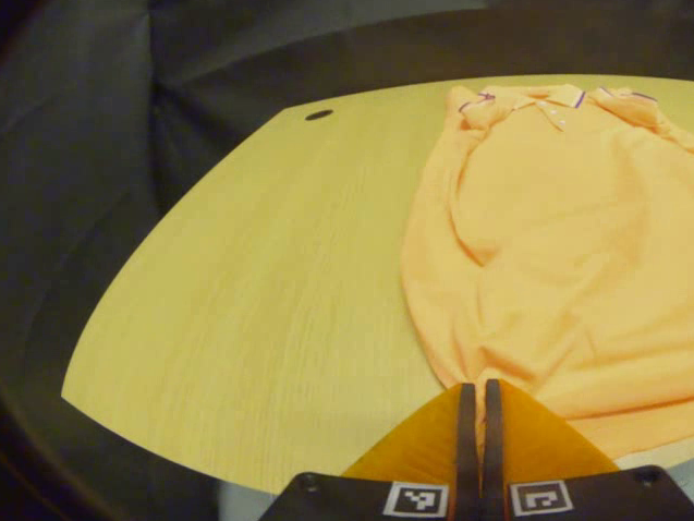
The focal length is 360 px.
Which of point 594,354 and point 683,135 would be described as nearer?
point 594,354

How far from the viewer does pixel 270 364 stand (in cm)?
21.7

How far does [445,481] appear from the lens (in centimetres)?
7.5

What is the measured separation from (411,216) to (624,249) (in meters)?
0.169

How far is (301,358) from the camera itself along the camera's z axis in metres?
0.214

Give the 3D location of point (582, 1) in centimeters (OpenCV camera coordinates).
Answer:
(42.2, -63.6, 41.3)

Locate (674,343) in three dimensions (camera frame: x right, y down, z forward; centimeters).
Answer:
(15.9, 5.5, 11.4)

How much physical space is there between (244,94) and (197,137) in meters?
0.239

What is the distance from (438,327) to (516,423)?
0.302 ft

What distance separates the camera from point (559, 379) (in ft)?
0.434

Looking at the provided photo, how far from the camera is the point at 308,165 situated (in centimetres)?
45.2

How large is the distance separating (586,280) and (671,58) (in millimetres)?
837

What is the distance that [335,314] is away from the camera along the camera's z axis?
0.232m

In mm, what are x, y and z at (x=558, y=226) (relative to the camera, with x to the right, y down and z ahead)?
(152, -28, 218)

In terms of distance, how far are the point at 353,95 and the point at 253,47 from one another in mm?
331

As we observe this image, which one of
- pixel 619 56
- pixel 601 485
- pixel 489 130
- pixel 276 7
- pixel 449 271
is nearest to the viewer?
pixel 601 485

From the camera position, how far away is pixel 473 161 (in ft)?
1.056

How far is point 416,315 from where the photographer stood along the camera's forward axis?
200 millimetres

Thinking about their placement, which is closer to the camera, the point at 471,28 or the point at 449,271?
the point at 449,271

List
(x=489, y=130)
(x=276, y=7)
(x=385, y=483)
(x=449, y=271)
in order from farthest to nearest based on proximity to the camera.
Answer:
(x=276, y=7) → (x=489, y=130) → (x=449, y=271) → (x=385, y=483)

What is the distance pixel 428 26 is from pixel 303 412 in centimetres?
79.7

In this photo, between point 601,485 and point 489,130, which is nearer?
point 601,485

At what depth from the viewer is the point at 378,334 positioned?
20.8 centimetres
